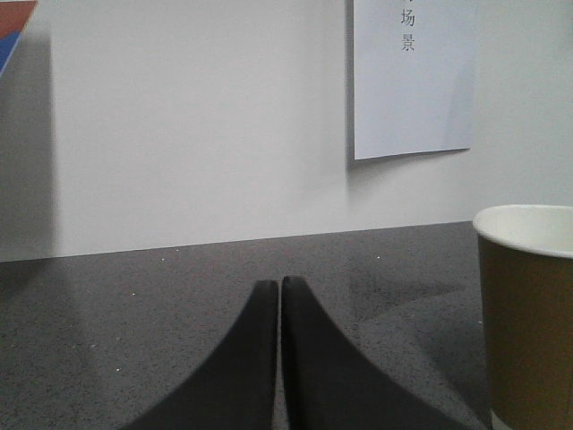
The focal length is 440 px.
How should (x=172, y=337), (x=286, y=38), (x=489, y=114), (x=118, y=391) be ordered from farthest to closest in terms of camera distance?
(x=489, y=114)
(x=286, y=38)
(x=172, y=337)
(x=118, y=391)

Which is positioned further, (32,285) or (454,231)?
(454,231)

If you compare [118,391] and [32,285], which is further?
[32,285]

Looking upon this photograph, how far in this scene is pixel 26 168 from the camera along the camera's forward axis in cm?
60.9

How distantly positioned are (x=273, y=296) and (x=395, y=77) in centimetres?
56.8

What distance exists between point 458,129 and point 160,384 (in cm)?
53.8

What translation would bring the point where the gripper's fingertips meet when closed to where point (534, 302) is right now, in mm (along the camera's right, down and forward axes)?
(128, 22, 105)

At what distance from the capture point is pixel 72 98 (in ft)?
1.951

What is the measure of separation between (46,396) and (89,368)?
3.7cm

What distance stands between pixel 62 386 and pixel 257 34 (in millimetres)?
469

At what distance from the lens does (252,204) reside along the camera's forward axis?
0.656 metres

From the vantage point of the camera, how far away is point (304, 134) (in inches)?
25.23

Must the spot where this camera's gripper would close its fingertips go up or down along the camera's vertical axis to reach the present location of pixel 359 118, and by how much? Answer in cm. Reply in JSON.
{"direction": "up", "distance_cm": 13.6}

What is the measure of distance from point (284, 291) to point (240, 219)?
0.555 metres

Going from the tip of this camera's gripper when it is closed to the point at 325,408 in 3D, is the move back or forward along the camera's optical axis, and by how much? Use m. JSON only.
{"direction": "back", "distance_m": 0.057}

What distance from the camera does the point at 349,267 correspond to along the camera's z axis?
1.753ft

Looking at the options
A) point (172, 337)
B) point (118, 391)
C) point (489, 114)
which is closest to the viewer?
point (118, 391)

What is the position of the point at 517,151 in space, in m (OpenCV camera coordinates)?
(0.365, -0.070, 0.684)

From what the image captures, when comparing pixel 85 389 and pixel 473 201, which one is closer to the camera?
pixel 85 389

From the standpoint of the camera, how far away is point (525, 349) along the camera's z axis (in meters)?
0.237

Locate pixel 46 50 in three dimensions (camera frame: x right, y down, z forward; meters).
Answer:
(-0.300, -0.190, 0.579)

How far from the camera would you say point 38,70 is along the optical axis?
58.3cm

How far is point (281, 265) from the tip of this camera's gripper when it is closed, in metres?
0.435

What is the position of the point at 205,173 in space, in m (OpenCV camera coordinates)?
(-0.105, -0.035, 0.637)

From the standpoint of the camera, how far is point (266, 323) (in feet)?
0.299

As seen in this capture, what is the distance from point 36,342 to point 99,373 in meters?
0.093

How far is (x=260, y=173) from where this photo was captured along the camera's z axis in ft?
2.121
